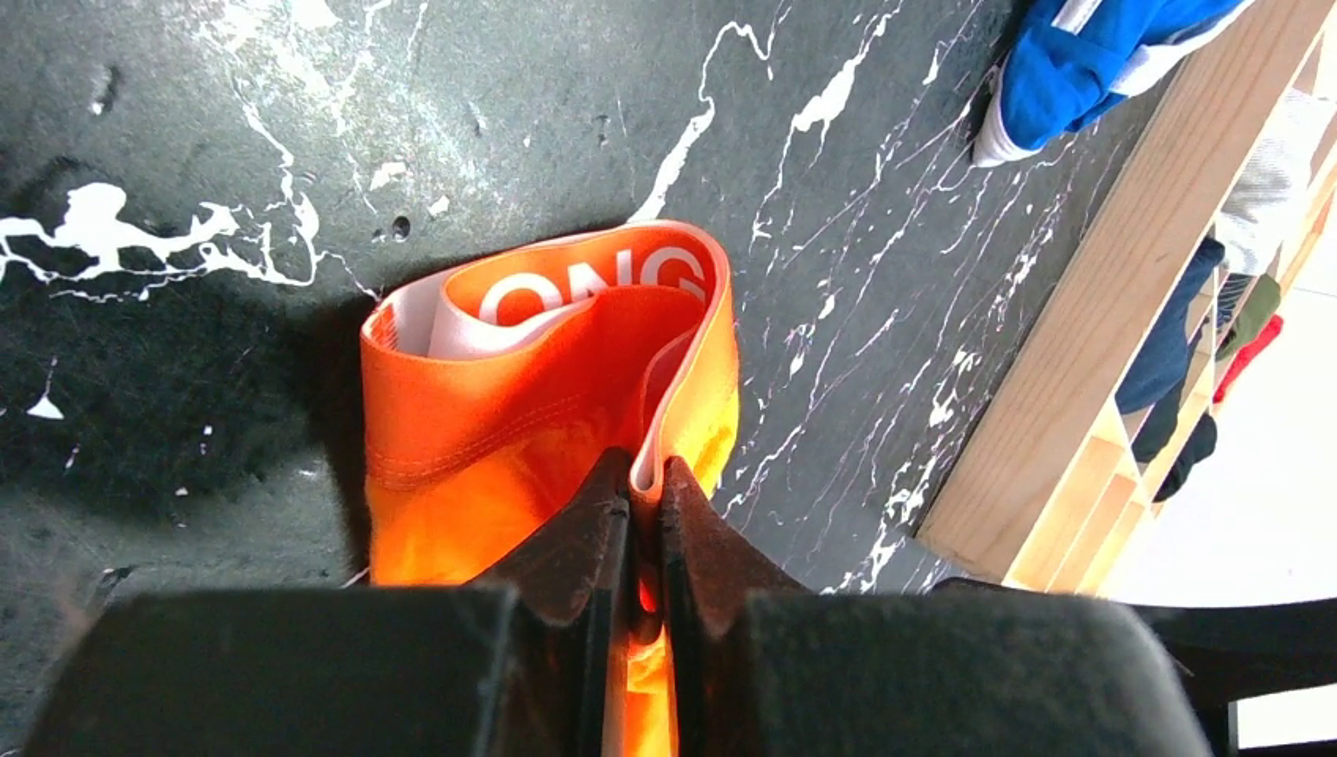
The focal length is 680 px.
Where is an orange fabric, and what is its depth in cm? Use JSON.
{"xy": [549, 355], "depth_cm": 14.2}
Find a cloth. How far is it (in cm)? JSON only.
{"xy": [1098, 48], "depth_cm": 23.0}
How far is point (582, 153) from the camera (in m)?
0.15
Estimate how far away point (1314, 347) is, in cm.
71.8
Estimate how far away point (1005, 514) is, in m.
0.35
